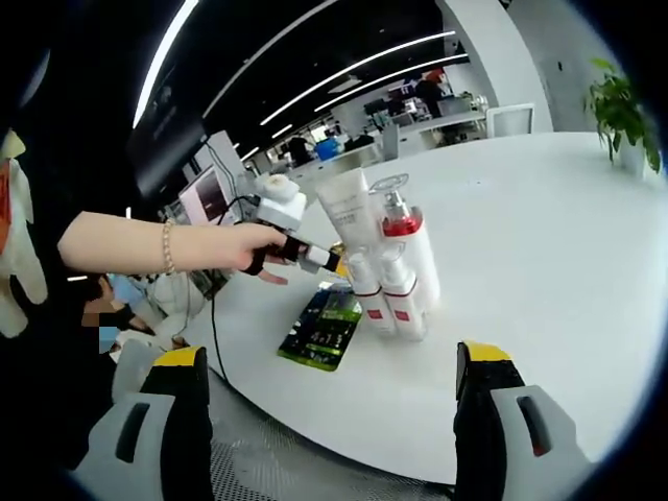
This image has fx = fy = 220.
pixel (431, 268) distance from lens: 0.22 m
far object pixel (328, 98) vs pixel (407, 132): pixel (328, 98)
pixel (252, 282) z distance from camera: 0.58 m
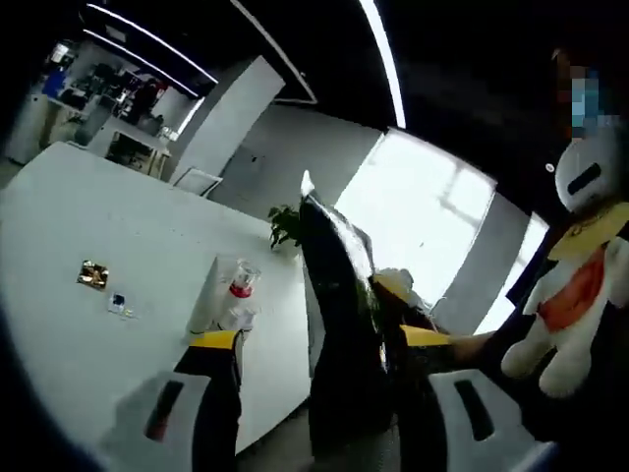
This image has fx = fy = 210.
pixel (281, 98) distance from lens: 3.44 m
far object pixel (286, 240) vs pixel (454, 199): pixel (454, 199)
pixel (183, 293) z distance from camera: 0.37 m
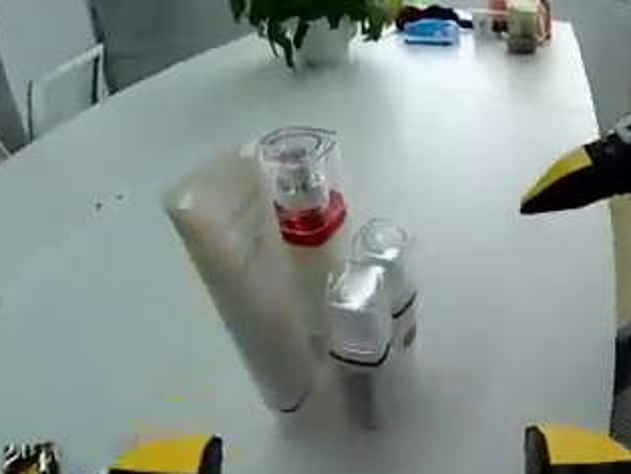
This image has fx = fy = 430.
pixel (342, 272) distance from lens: 0.19 m
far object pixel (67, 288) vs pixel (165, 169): pixel (165, 169)
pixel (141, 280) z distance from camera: 0.40 m
